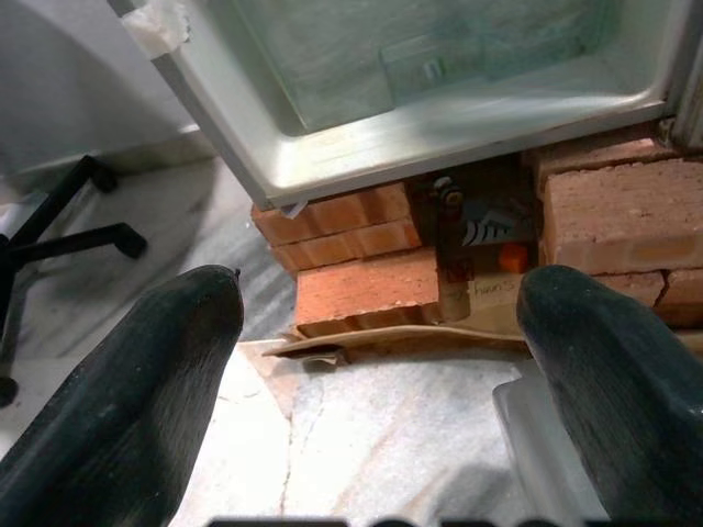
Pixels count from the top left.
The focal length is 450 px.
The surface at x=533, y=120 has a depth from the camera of 44.0 cm.
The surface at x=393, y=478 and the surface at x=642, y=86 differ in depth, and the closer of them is the surface at x=642, y=86.
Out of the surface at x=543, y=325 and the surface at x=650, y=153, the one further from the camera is the surface at x=650, y=153.
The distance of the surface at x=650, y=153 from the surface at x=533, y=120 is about 11.9 cm.
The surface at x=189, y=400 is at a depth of 7.4 cm.
